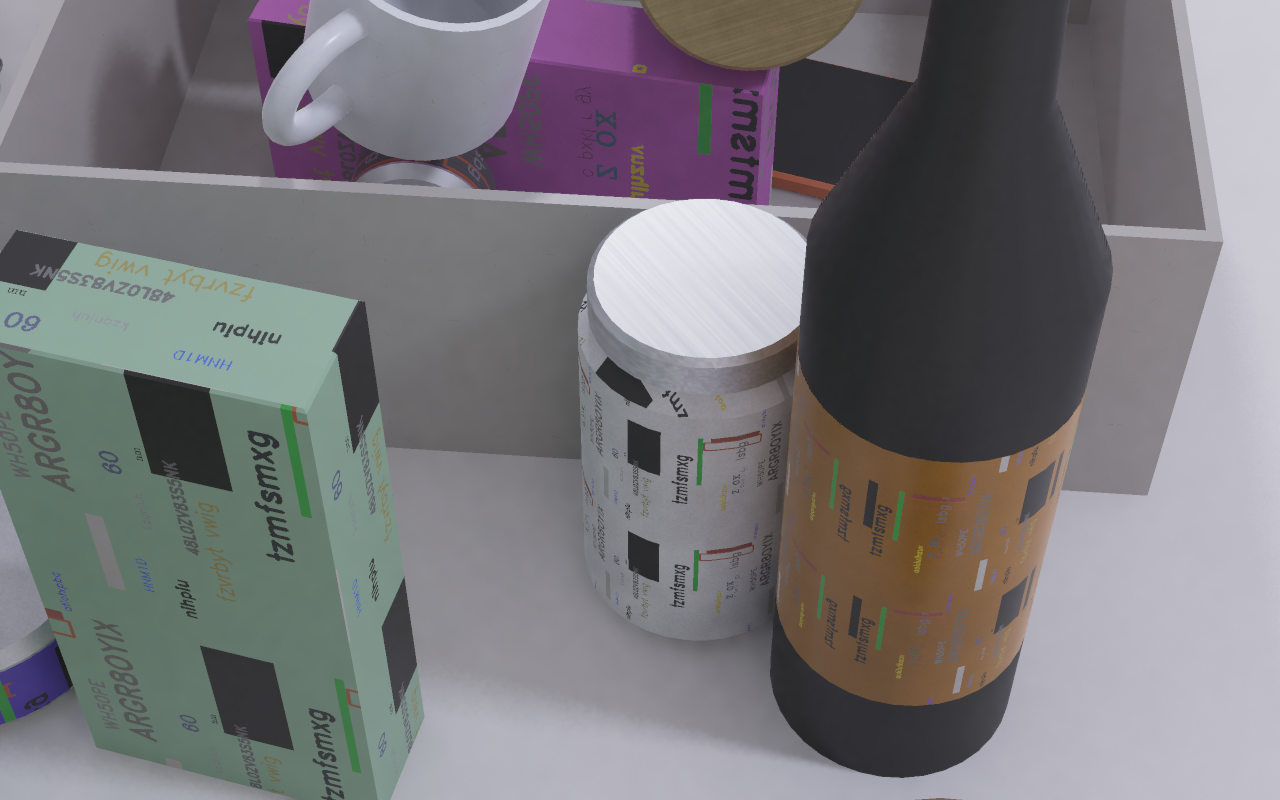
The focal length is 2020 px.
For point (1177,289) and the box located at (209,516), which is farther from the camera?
Probably point (1177,289).
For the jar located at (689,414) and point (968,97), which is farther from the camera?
Probably the jar located at (689,414).
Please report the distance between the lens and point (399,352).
I'd estimate 66.8 centimetres.
